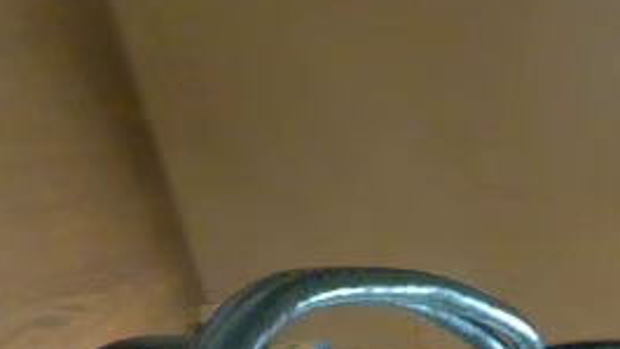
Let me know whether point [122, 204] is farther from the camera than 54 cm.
yes
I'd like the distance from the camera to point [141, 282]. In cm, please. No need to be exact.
I'd estimate 74 cm.
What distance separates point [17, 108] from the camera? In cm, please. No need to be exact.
59 cm, roughly.
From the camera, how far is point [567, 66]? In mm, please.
Approximately 906 mm.
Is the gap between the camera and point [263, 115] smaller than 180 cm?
yes
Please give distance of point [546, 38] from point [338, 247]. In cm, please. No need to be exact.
They're about 33 cm apart.
